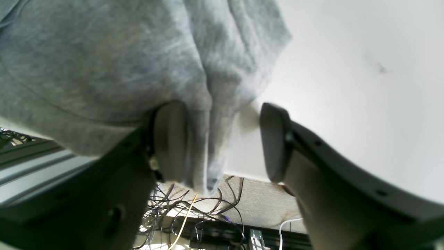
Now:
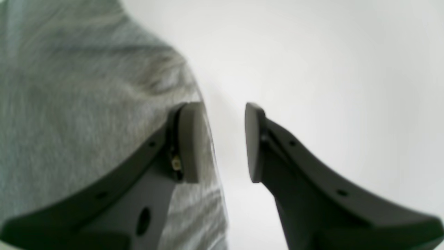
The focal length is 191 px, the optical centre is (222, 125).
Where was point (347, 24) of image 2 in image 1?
out of view
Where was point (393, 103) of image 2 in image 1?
out of view
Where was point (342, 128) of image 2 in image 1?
out of view
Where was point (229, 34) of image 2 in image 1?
out of view
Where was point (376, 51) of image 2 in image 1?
out of view
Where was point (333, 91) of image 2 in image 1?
out of view
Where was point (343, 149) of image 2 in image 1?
out of view
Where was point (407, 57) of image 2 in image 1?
out of view
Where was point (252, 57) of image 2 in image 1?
out of view
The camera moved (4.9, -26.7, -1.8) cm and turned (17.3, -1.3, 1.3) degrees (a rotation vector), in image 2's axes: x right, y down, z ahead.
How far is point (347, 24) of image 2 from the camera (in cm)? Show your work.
In image 1: out of view, so can't triangulate
Estimated depth ≈ 20.6 cm
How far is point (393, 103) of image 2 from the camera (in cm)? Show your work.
In image 1: out of view, so can't triangulate
Estimated depth ≈ 19.9 cm
